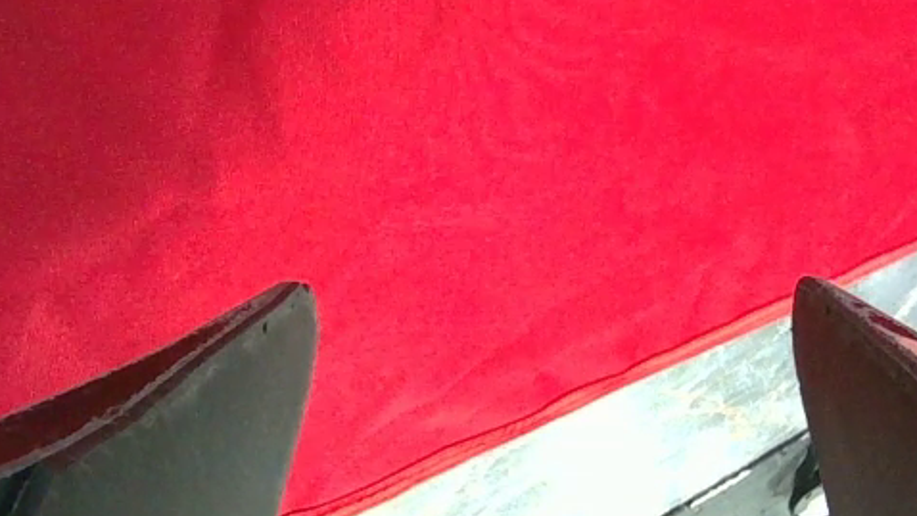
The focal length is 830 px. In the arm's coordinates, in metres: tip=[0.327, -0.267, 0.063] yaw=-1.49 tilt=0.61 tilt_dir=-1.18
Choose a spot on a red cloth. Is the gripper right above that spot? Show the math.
Red cloth: pixel (538, 33)
Spot straight below the gripper: (418, 146)
Offset right in the image ≈ 0.031 m
Offset up in the image ≈ 0.019 m
Image right, in the arm's axes = (cos(yaw), sin(yaw)) = (cos(-1.49), sin(-1.49)) = (0.081, -0.997)
Image up, in the arm's axes = (-sin(yaw), cos(yaw)) = (0.997, 0.081)
Move = offset right · image right + offset up · image up = 0.031 · (0.081, -0.997) + 0.019 · (0.997, 0.081) = (0.021, -0.029) m
New position = tip + move = (0.327, -0.267) + (0.021, -0.029) = (0.348, -0.296) m
Length of the move = √(0.021² + (-0.029)²) = 0.036 m
Lined up (within 0.02 m)? 0.036 ≥ 0.02, so no
